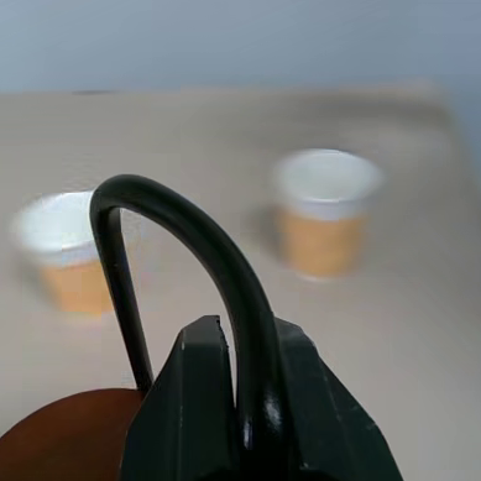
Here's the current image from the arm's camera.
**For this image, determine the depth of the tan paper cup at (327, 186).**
Approx. 36.2 centimeters

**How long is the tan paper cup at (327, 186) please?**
Approx. 10.0 centimeters

